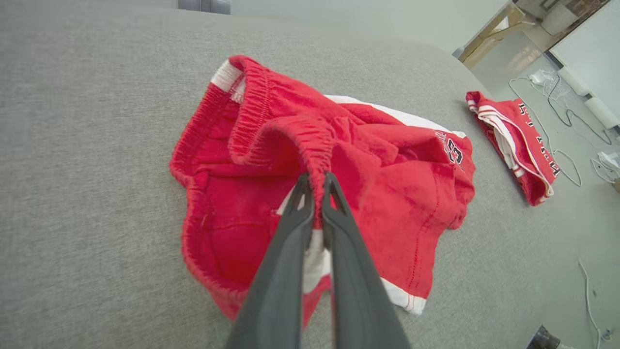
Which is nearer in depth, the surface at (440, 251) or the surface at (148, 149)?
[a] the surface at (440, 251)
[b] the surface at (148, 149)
b
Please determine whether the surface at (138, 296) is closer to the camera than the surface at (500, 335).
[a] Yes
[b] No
a
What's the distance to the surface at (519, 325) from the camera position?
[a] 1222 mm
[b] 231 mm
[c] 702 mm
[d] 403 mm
b
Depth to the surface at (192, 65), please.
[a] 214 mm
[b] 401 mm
a
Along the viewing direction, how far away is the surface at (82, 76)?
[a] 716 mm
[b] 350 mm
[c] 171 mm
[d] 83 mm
c
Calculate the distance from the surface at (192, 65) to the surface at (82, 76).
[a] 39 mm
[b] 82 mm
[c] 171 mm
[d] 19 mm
b
